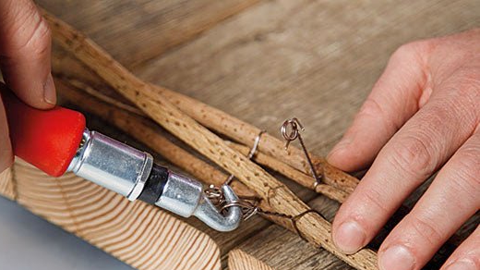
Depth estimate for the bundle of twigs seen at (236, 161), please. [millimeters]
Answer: 561 millimeters
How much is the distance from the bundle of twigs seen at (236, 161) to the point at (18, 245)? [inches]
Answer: 5.1 inches
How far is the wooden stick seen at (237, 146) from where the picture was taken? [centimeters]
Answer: 58.4 centimeters
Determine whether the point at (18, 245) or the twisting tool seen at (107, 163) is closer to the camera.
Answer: The twisting tool seen at (107, 163)
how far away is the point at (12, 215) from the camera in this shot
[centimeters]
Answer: 65.1 centimeters
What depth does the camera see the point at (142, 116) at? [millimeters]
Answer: 607 millimeters
